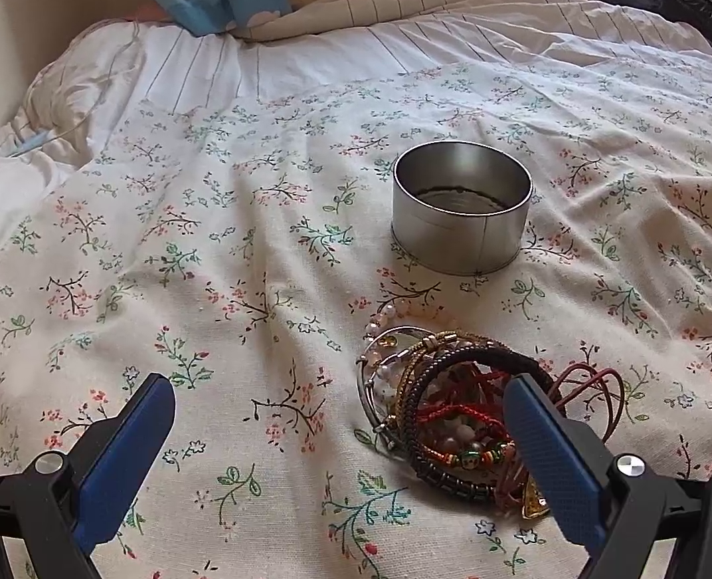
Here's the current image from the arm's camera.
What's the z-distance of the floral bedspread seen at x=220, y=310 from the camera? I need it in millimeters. 269 mm.
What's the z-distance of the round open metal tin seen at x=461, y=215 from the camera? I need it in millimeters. 237 mm.
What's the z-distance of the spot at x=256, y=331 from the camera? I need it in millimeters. 260 mm.
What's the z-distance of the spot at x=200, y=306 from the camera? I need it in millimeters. 271 mm.
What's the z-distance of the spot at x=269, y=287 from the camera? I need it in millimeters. 265 mm.
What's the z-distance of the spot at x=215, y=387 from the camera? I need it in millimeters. 228 mm.
